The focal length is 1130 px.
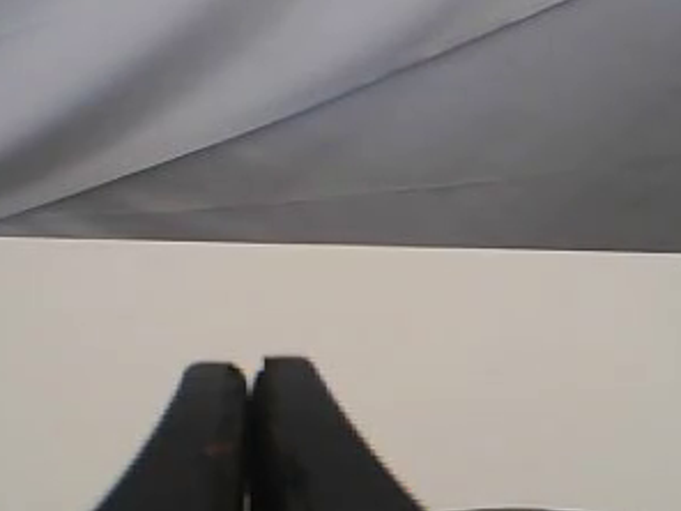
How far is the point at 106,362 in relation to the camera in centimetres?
54.2

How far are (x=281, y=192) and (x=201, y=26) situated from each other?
19.4cm

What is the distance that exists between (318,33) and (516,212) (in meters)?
0.285

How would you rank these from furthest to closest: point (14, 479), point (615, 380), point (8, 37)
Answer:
point (8, 37), point (615, 380), point (14, 479)

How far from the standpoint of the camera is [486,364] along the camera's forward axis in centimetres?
55.1

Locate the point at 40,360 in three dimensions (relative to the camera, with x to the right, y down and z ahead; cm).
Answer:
(-14.5, 5.1, 54.2)

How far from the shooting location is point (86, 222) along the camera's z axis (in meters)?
1.142

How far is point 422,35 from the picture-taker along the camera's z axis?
42.66 inches

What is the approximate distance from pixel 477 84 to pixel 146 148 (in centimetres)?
33.3

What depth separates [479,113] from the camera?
3.711 ft

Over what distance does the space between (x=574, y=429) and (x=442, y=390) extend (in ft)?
0.196

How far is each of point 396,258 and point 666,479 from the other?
207 mm

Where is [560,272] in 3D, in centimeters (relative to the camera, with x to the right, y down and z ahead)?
(12.0, 0.9, 63.7)

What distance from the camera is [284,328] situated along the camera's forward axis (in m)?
0.572

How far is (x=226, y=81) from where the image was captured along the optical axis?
1.092 m

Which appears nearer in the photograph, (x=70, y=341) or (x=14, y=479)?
(x=14, y=479)

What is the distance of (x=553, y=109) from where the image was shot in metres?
1.134

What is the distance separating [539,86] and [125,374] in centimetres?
69.0

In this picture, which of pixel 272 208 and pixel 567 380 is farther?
pixel 272 208

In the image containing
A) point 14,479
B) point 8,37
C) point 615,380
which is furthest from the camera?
point 8,37

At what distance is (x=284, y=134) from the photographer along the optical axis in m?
1.126

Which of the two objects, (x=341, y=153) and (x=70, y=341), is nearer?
(x=70, y=341)

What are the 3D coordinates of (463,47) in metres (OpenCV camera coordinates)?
(0.118, -0.201, 1.093)
